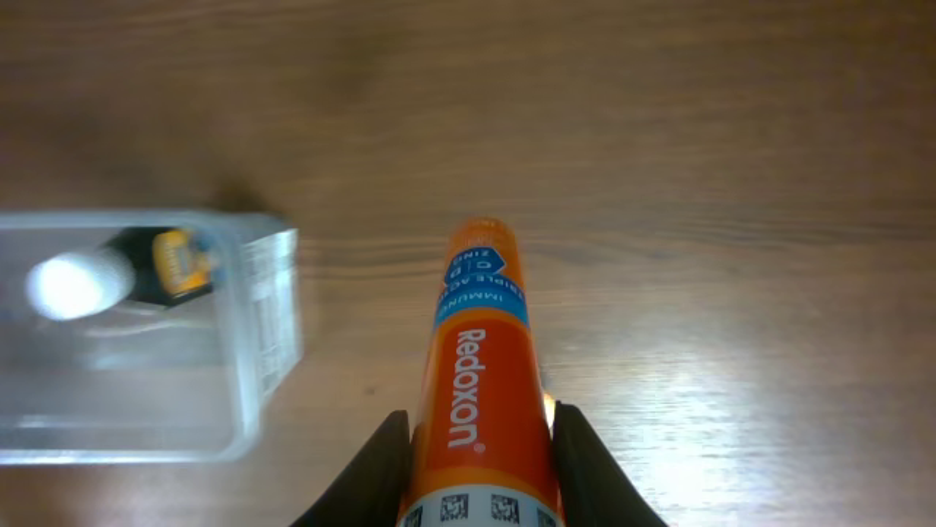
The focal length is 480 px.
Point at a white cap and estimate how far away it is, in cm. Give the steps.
Location: (79, 283)
Edge pixels: (72, 252), (88, 315)
Apparent size = √((88 − 72)² + (315 − 252)²) = 65 px
True size ≈ 3.0 cm
Depth = focal length × true size / apparent size = 480 × 3.0 / 65 = 22.2 cm
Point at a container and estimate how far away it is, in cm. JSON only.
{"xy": [138, 382], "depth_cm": 35.3}
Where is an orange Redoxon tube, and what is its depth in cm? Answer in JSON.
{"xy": [483, 480], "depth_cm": 7.2}
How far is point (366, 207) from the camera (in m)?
0.32
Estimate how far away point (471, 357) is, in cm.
9.7
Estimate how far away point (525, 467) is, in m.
0.08
